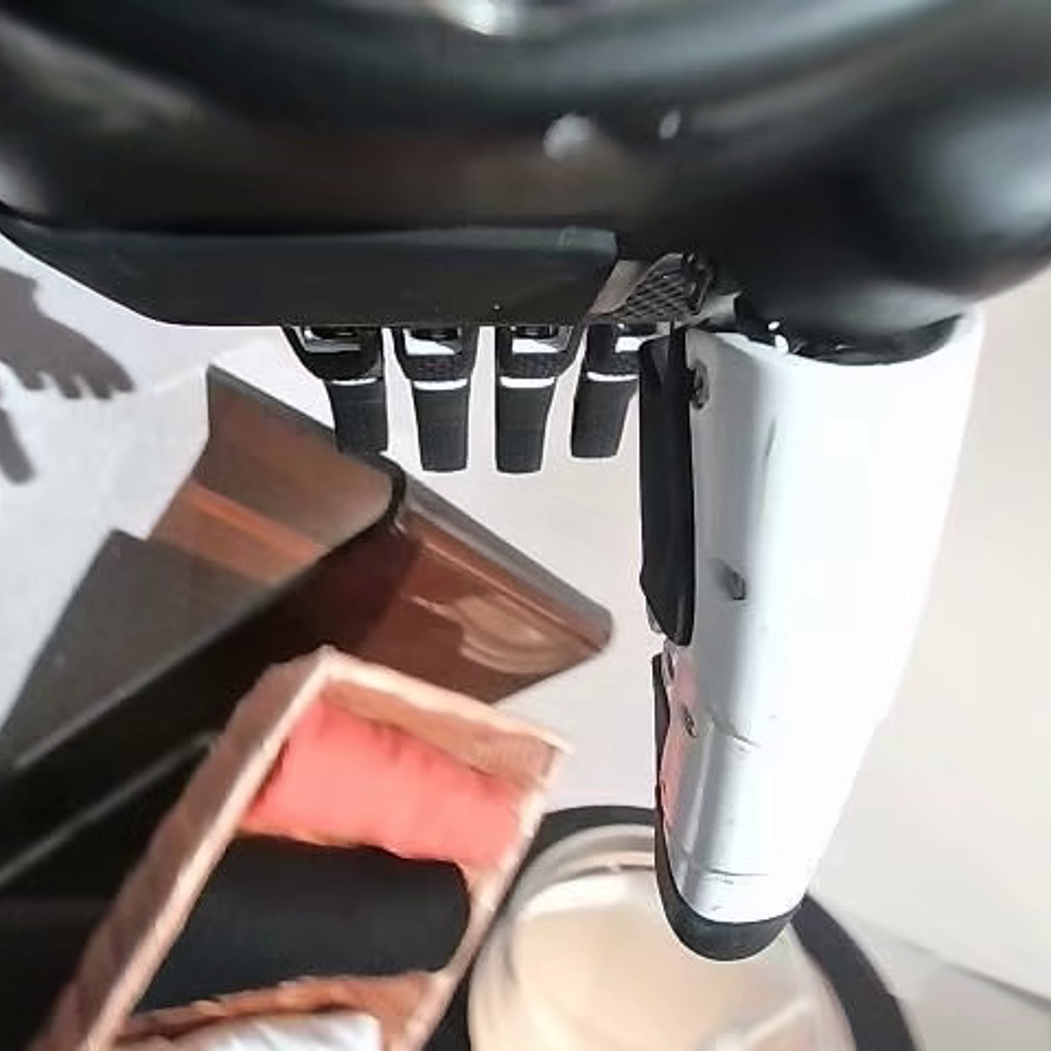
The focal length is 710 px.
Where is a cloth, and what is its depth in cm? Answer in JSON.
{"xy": [351, 778], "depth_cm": 38.8}
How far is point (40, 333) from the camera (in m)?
0.52
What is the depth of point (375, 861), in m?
0.42
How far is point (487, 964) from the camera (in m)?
0.58
